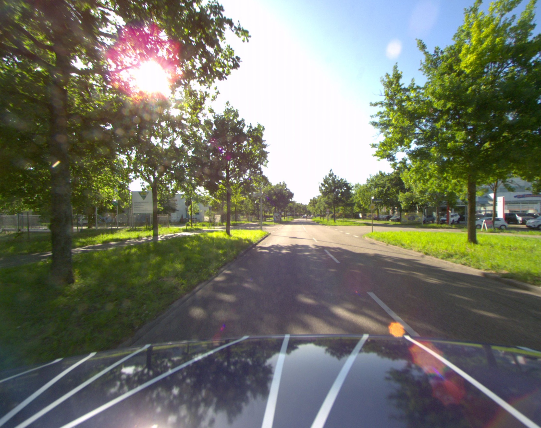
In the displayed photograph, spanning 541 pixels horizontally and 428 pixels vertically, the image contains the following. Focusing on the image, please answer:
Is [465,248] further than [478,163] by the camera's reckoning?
Yes

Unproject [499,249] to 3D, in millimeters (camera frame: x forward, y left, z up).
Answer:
(8632, -9223, -1434)

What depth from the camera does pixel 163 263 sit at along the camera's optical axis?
787 centimetres

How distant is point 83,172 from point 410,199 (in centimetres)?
3606

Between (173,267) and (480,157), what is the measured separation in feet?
36.3

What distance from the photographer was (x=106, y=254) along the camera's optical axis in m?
9.60

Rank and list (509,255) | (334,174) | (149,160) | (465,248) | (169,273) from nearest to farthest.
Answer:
(169,273)
(149,160)
(509,255)
(465,248)
(334,174)

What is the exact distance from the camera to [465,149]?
7.95 metres

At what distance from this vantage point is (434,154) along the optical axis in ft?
26.6

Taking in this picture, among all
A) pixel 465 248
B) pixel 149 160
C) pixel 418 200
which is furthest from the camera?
pixel 418 200

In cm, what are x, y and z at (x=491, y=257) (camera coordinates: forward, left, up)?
(723, -745, -148)

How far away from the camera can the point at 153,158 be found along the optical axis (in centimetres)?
719

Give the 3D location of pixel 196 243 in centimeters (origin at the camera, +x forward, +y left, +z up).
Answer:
(1383, 423, -173)

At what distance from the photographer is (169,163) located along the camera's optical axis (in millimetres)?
7615

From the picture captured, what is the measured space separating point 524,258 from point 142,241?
716 inches

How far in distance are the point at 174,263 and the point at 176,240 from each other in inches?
271

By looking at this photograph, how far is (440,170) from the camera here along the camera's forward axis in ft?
27.2

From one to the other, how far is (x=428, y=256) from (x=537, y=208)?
162ft

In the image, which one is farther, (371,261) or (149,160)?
(371,261)

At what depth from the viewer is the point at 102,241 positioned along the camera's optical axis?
13567 mm

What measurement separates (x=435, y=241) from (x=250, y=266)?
9897 millimetres

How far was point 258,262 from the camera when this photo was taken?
876 centimetres

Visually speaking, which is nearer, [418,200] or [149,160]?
[149,160]
